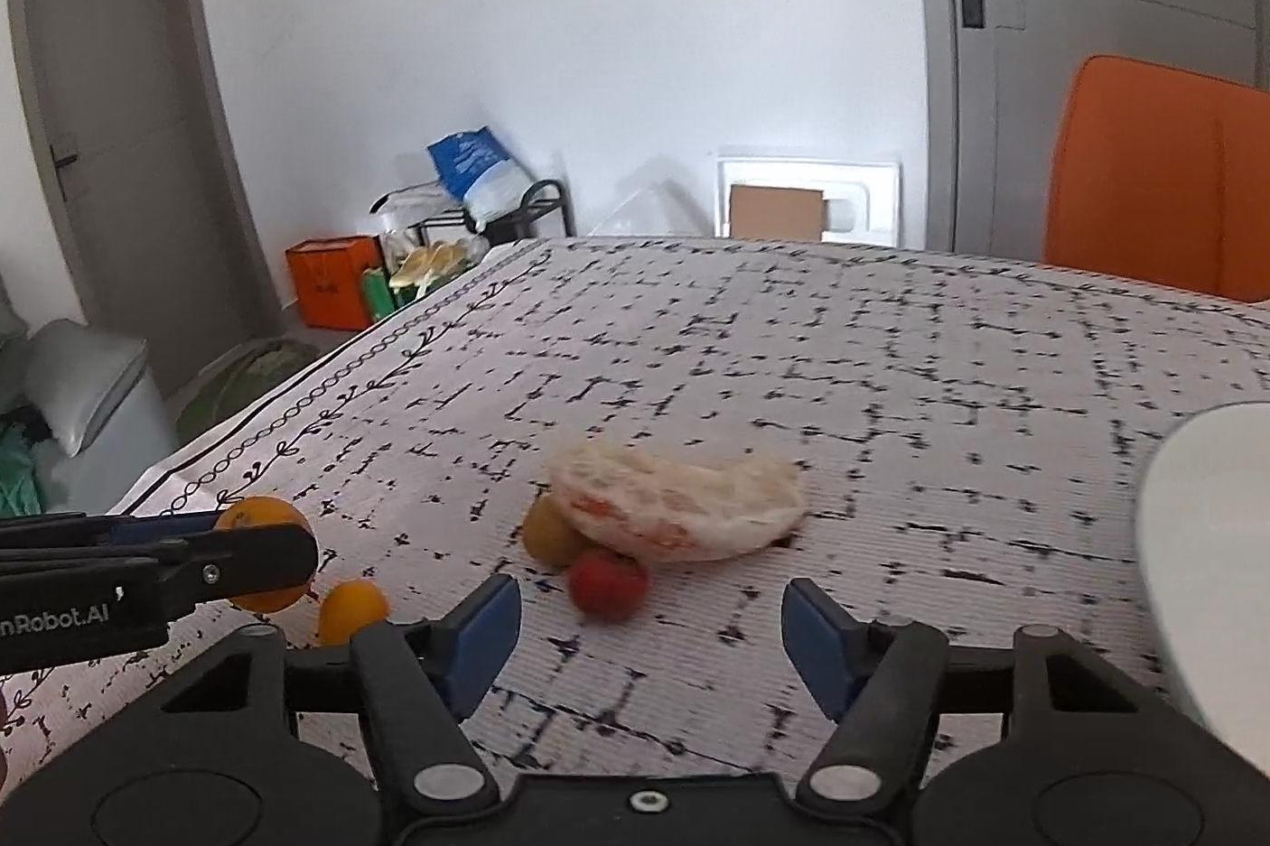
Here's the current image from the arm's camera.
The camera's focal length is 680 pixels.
1. Sweeping the red fruit located at [607, 582] farther from the small orange fruit located at [350, 607]: fingers go on which side of the red fruit located at [607, 582], right or left, in the camera view? Format: JSON
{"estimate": "left"}
2. If you swept your gaze across the photo from one side edge to the other, which edge, right or left, should you start from to reach the small orange fruit located at [350, 607] as early as possible? Format: JSON
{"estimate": "left"}
